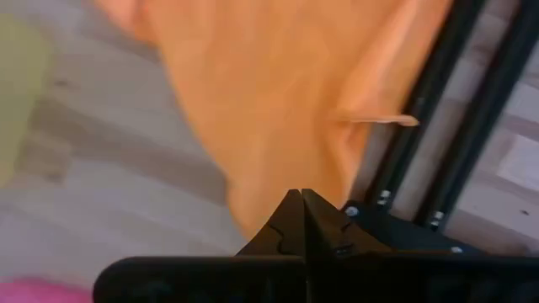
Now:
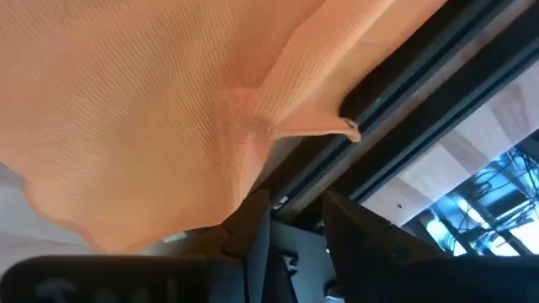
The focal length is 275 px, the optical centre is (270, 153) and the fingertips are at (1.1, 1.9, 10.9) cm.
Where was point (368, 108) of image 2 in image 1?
[416, 105]
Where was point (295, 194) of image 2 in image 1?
[392, 188]
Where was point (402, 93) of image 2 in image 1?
[435, 91]
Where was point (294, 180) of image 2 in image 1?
[386, 174]
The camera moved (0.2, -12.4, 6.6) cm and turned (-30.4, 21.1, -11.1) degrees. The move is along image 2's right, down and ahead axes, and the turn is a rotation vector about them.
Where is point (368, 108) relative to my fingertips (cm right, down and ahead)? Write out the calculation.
Same point in image 1: (416, 105)
Lens distortion: small
Without the rotation = (416, 105) rotated by (30.4, -21.1, 11.1) degrees = (342, -33)
Parallax in y = -33 - 108 = -141 px
Pixels from centre = -33 - 153 = -186 px
Depth = (focal length × move down - pixels from centre × move ahead) / parallax = (275 × (-12.4) - (-186) × 6.6) / (-141) = (-3410 - (-1227.6)) / (-141) = -2182.4 / (-141) = 15.5 cm
Right of the camera = (x - centre x) × depth / focal length = (368 - 270) × 15.5 / 275 = 5.5 cm
Down from the camera = (y - centre y) × depth / focal length = (108 - 153) × 15.5 / 275 = -2.5 cm
From the fingertips = (right, down, depth) - fingertips = (5.5, -2.5, 15.5) - (1.1, 1.9, 10.9) = (4.4, -4.4, 4.6) cm
Between the fingers? no
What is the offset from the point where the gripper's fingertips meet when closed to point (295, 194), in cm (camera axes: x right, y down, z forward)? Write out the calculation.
Same point in image 1: (392, 188)
Lens distortion: small
Without the rotation = (392, 188) rotated by (30.4, -21.1, 11.1) degrees = (291, 52)
Parallax in y = 52 - 194 = -142 px
Pixels from centre = 52 - 153 = -101 px
Depth = (focal length × move down - pixels from centre × move ahead) / parallax = (275 × (-12.4) - (-101) × 6.6) / (-142) = (-3410 - (-666.6)) / (-142) = -2743.4 / (-142) = 19.3 cm
Right of the camera = (x - centre x) × depth / focal length = (295 - 270) × 19.3 / 275 = 1.8 cm
Down from the camera = (y - centre y) × depth / focal length = (194 - 153) × 19.3 / 275 = 2.9 cm
From the fingertips = (right, down, depth) - fingertips = (1.8, 2.9, 19.3) - (1.1, 1.9, 10.9) = (0.7, 1.0, 8.4) cm
Between the fingers? no
